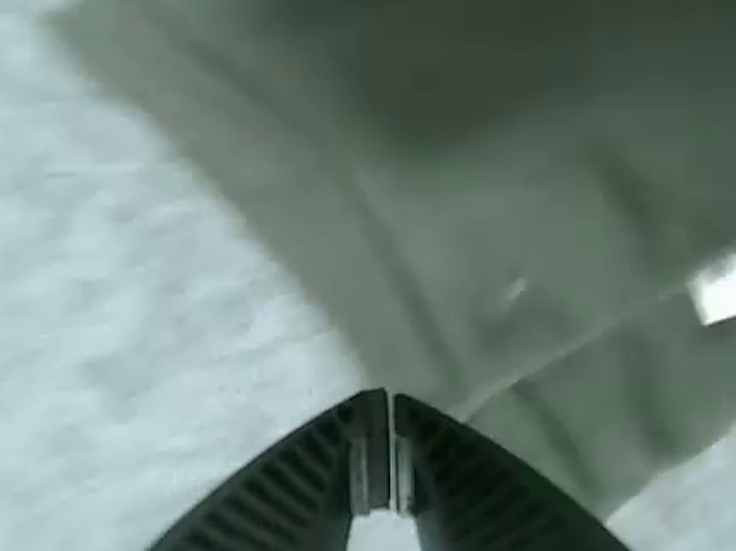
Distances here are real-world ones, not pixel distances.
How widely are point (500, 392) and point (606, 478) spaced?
36 millimetres

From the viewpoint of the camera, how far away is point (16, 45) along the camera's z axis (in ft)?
0.57

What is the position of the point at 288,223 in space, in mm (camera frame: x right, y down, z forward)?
(-18, -12, 175)

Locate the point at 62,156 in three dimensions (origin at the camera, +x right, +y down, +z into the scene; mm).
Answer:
(-69, -27, 182)

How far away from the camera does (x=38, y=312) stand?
0.20m

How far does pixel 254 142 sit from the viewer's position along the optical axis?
0.17 meters

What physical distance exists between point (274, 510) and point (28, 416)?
12.9cm

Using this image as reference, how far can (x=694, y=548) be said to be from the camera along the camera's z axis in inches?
7.11

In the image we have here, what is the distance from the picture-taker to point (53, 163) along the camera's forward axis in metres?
0.18

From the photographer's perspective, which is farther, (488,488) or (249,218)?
(249,218)

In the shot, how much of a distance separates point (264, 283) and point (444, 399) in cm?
4.9

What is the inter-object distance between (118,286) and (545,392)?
0.10m

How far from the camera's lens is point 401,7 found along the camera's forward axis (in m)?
0.15

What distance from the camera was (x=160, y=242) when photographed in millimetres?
184

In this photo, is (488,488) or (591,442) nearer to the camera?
(488,488)

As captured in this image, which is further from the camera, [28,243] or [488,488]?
[28,243]

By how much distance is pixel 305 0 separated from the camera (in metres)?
0.16

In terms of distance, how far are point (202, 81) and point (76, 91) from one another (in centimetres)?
3.0

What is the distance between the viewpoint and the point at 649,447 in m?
0.17

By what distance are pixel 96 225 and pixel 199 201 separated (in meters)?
0.03

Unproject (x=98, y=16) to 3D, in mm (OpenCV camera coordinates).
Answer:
(-57, -55, 169)
